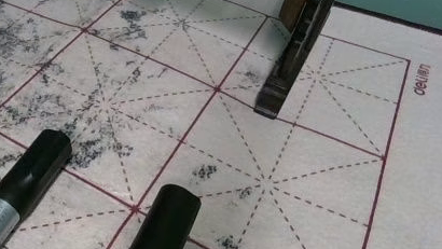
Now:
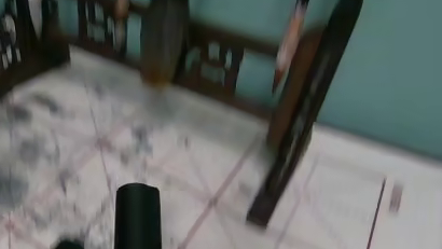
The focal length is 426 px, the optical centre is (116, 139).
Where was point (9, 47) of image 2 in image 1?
out of view
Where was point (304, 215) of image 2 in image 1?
[320, 100]
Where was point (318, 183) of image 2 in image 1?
[335, 66]
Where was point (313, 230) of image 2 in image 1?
[330, 116]
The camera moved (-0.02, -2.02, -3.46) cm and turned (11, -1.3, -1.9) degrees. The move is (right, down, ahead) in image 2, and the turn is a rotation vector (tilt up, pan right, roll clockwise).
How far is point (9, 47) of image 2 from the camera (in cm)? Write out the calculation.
Same point in image 1: out of view, so can't triangulate
Depth by eye ≈ 38.7 cm
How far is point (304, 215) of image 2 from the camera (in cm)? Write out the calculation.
Same point in image 1: (320, 100)
Lens distortion: small
With the camera's turn undone = (320, 100) rotated by (-11, 1.3, 1.9) degrees = (332, 189)
Shift in x = 332 − 304 = 28 px
Pixels from centre = 332 − 116 = 216 px
Depth = (focal length × move right − pixels from centre × move ahead) ÷ shift = (426 × (-0.02) − 216 × (-3.46)) ÷ 28 = (-8.52 − (-747.36)) ÷ 28 = 738.84 ÷ 28 = 26.4 cm
